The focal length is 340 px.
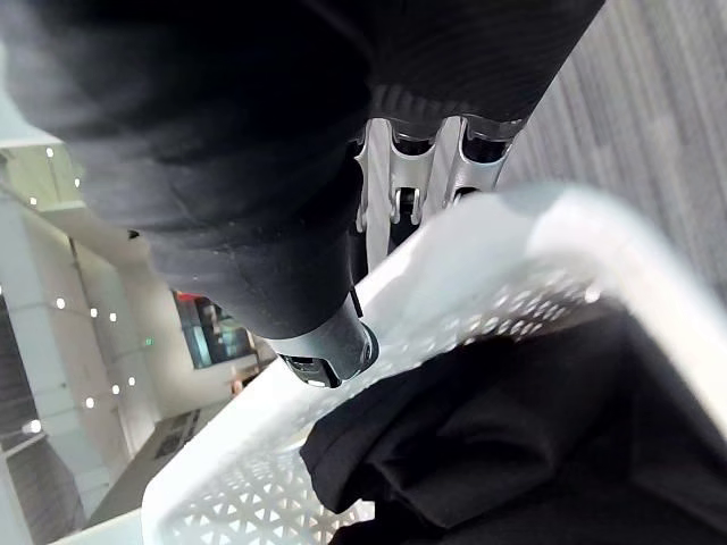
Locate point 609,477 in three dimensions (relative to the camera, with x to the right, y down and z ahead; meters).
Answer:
(0.085, 0.064, 0.114)

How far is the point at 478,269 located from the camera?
0.104m

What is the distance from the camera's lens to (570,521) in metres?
0.112

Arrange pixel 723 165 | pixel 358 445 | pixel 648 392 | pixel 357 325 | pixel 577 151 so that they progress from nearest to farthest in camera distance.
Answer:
pixel 357 325, pixel 648 392, pixel 358 445, pixel 723 165, pixel 577 151

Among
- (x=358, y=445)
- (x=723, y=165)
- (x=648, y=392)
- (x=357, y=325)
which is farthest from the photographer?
(x=723, y=165)

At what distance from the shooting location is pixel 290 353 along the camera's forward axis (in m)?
0.084

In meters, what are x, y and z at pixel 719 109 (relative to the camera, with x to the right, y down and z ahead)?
(0.533, -0.257, 0.486)

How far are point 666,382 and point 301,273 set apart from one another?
13.1cm

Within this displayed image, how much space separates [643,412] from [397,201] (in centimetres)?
12.2

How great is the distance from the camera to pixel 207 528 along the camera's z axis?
196 millimetres

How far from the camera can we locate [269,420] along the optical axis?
6.56 inches

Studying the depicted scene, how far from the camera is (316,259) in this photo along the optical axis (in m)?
0.065

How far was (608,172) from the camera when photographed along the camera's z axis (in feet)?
2.101

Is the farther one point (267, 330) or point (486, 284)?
point (486, 284)

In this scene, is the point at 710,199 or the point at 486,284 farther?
the point at 710,199

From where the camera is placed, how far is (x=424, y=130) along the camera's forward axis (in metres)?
0.109

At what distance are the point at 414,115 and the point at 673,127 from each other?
0.704 metres

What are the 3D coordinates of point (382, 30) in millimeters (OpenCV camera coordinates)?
(4, -41, 55)

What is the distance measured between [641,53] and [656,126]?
0.392 feet

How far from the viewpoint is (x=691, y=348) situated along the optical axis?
0.107 m

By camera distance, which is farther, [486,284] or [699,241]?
[699,241]

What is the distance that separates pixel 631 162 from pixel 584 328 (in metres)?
0.647
